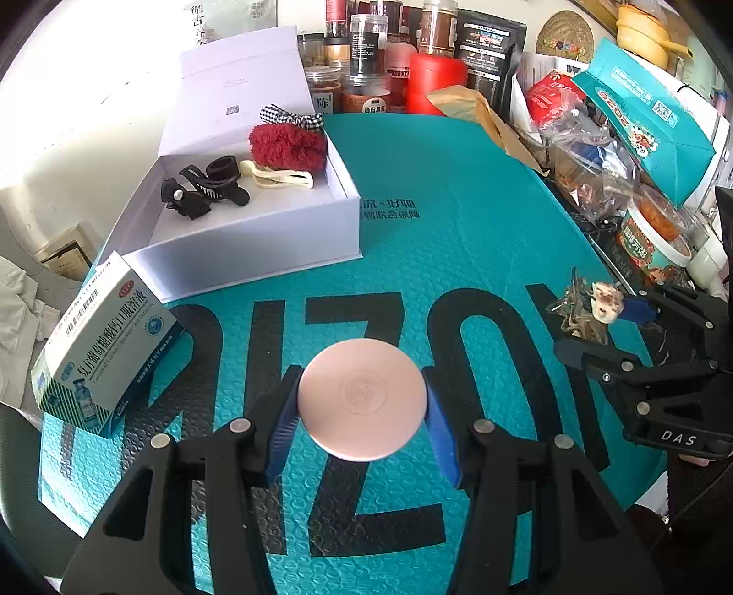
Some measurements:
The distance from the camera to the surface at 425,435 is 0.150 m.
Looking through the camera, the surface at 494,181 is about 0.330 m away.
The surface at 352,512 and the surface at 236,81 are 0.544 m apart.
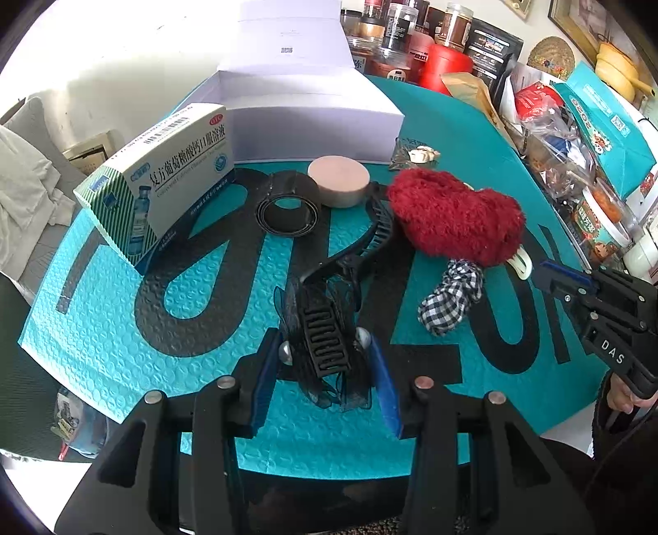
The distance from the camera to the surface at 212,126 is 0.150 m.
Looking through the camera, the surface at 144,384 is about 0.107 m away.
The surface at 144,384 and the surface at 240,175 are 0.187 m apart.
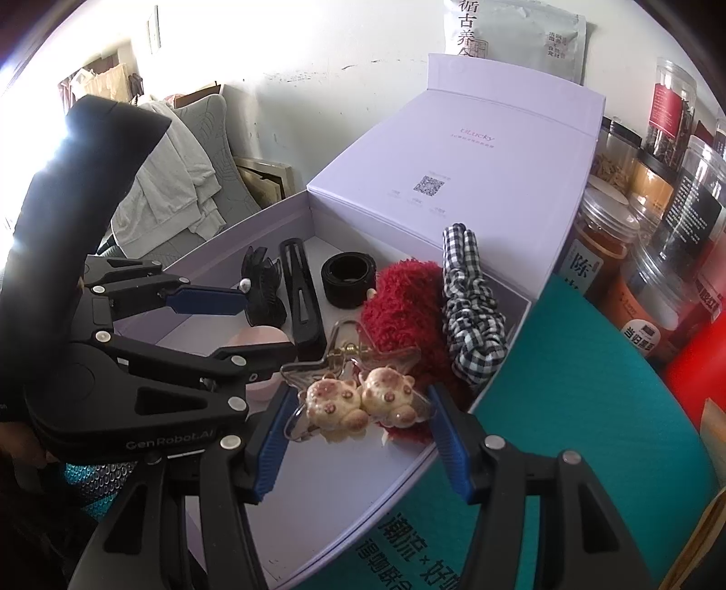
The distance from the camera to the surface at 208,294 is 0.157 m.
Looking through the camera, the surface at 138,249 is about 0.569 m away.
The surface at 208,294 and the surface at 360,116 are 0.484 m apart.
